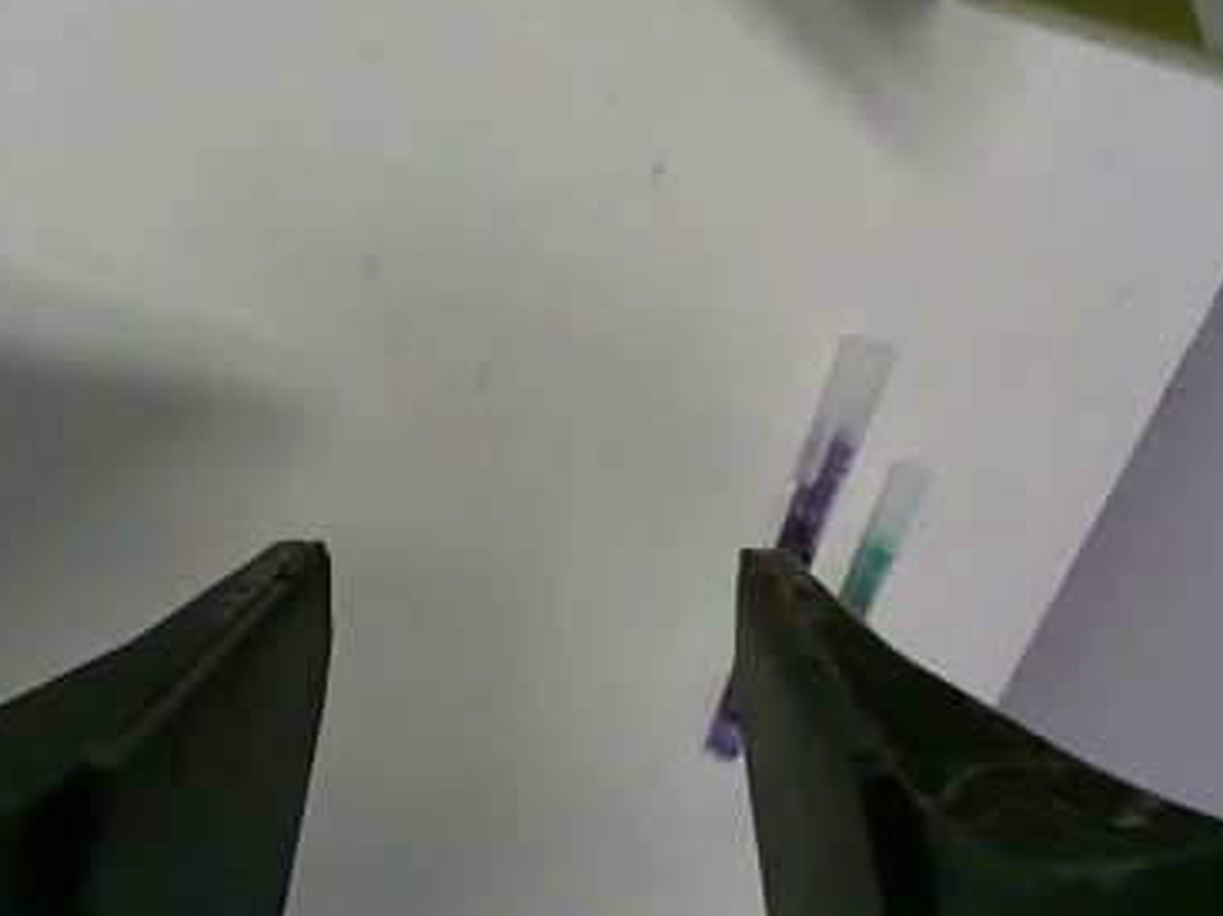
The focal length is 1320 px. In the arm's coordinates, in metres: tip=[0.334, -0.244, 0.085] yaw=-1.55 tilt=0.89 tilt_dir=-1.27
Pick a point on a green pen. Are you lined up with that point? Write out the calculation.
Green pen: at (877, 539)
Going straight down, the gripper lands at: (179, 360)
Offset right in the picture ≈ 0.227 m
Offset up in the picture ≈ -0.191 m
Picture right, in the arm's axes = (cos(yaw), sin(yaw)) = (cos(-1.55), sin(-1.55)) = (0.021, -1.000)
Picture up, in the arm's axes = (-sin(yaw), cos(yaw)) = (1.000, 0.021)
Move = offset right * picture right + offset up * picture up = 0.227 * (0.021, -1.000) + (-0.191) * (1.000, 0.021) = (-0.186, -0.231) m
Target = tip + move = (0.334, -0.244) + (-0.186, -0.231) = (0.148, -0.475) m
Distance to move = sqrt((-0.186)^2 + (-0.231)^2) = 0.297 m
Lined up (within 0.02 m)? 0.297 >= 0.02, so no
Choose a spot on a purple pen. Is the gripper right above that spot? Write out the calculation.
Purple pen: at (820, 489)
Going straight down, the gripper lands at: (179, 360)
Offset right in the picture ≈ 0.176 m
Offset up in the picture ≈ -0.134 m
Picture right, in the arm's axes = (cos(yaw), sin(yaw)) = (cos(-1.55), sin(-1.55)) = (0.021, -1.000)
Picture up, in the arm's axes = (-sin(yaw), cos(yaw)) = (1.000, 0.021)
Move = offset right * picture right + offset up * picture up = 0.176 * (0.021, -1.000) + (-0.134) * (1.000, 0.021) = (-0.130, -0.179) m
Target = tip + move = (0.334, -0.244) + (-0.130, -0.179) = (0.204, -0.423) m
Distance to move = sqrt((-0.130)^2 + (-0.179)^2) = 0.221 m
Lined up (within 0.02 m)? 0.221 >= 0.02, so no
